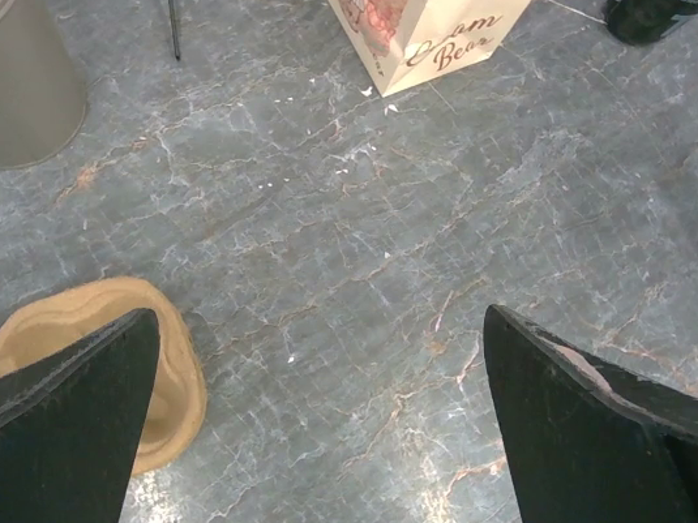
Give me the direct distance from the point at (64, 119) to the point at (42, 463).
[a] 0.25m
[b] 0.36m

[b]

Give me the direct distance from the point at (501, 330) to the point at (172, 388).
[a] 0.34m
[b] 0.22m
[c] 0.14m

[b]

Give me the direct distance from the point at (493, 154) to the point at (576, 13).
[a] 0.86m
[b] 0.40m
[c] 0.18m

[c]

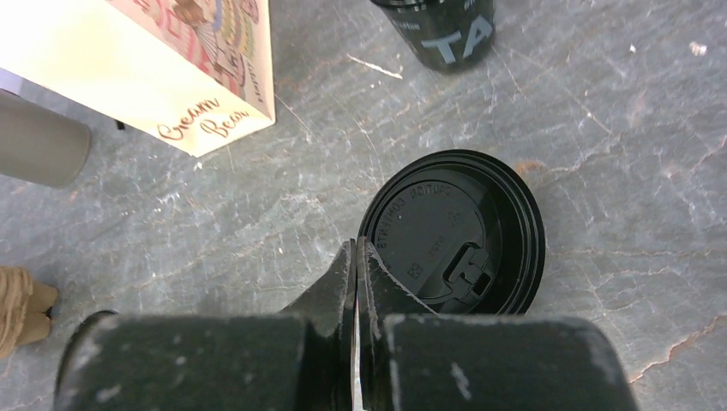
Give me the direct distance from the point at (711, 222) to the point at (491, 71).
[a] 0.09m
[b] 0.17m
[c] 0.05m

[b]

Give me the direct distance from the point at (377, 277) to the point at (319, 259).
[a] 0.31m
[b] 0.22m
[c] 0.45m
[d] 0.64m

[b]

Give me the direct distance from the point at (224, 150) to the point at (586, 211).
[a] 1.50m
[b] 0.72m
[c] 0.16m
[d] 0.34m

[d]

